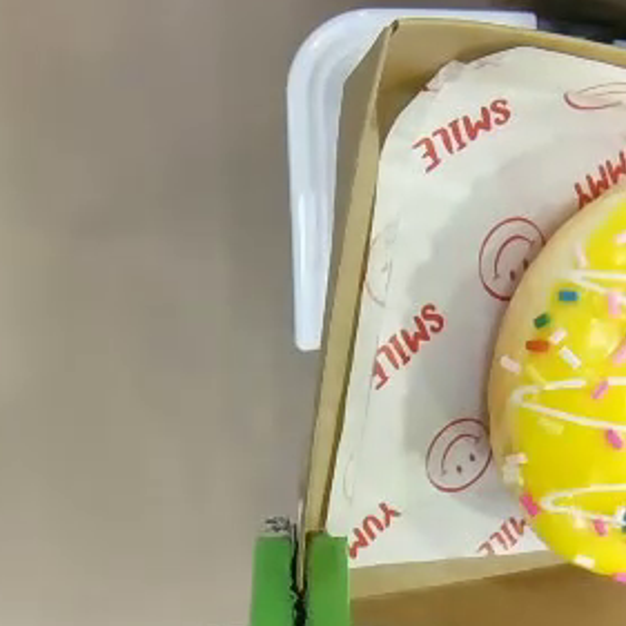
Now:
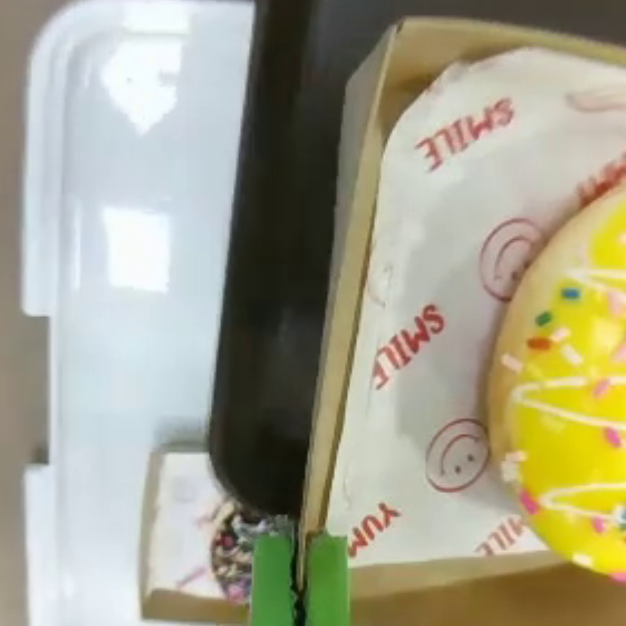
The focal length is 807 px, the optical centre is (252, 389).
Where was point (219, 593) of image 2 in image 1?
hidden
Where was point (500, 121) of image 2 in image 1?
moved
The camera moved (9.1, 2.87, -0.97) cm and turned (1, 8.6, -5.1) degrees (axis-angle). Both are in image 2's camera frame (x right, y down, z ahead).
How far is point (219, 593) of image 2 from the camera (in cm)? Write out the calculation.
In image 1: hidden, so can't triangulate
Depth by eye ≈ 53.8 cm
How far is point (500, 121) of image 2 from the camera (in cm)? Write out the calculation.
In image 1: it moved, so can't triangulate
Depth by eye ≈ 15.3 cm
